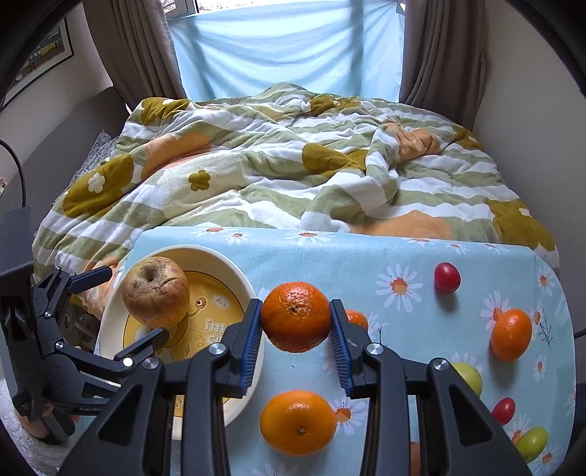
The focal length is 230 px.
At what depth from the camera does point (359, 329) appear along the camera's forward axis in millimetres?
92

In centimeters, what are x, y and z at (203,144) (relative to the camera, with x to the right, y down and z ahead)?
(-31.2, -36.6, 67.5)

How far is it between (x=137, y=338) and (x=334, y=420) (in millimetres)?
223

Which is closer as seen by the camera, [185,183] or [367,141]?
[185,183]

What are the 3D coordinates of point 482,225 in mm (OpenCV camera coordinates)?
(452, -60, 394)

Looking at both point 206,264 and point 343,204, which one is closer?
point 206,264

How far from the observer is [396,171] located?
602mm

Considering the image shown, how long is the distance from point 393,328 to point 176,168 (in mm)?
691

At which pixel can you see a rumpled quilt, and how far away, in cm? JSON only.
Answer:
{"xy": [278, 164], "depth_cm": 59.0}

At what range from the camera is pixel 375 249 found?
0.810 ft

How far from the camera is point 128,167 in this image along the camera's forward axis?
57.7 centimetres

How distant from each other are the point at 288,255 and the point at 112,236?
618 mm

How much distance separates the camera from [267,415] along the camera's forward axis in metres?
0.133

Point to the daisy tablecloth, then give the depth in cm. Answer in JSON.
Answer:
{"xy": [366, 252], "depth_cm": 24.6}

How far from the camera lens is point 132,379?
2.18 inches

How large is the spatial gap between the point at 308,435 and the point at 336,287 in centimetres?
14.6

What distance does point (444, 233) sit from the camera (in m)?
0.406

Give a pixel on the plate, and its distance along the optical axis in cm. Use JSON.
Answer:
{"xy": [234, 282], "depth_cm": 21.2}

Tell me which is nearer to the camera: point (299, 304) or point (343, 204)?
point (299, 304)

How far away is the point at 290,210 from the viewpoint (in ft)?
1.678

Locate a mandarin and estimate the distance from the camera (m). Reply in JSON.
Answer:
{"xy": [296, 315], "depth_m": 0.099}
